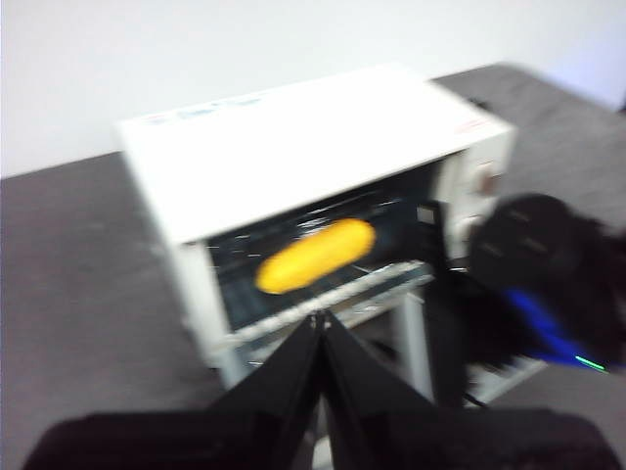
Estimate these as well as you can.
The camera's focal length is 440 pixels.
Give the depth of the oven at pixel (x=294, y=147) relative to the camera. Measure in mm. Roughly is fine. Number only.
428
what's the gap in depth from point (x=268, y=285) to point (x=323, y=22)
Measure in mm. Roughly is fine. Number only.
394
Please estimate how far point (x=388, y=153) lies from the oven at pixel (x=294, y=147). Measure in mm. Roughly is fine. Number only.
90
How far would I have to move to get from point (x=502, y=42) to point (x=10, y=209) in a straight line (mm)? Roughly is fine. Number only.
1080
